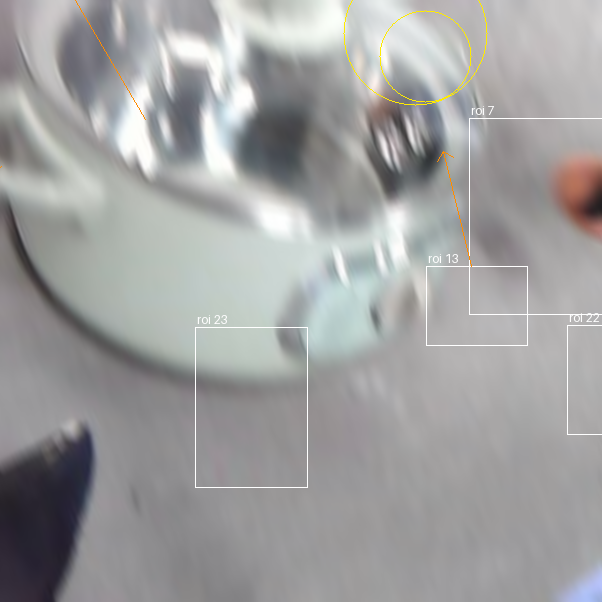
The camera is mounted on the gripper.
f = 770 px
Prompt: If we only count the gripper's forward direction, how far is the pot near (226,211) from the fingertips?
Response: 195 mm

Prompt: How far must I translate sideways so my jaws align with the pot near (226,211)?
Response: 53 mm to the left

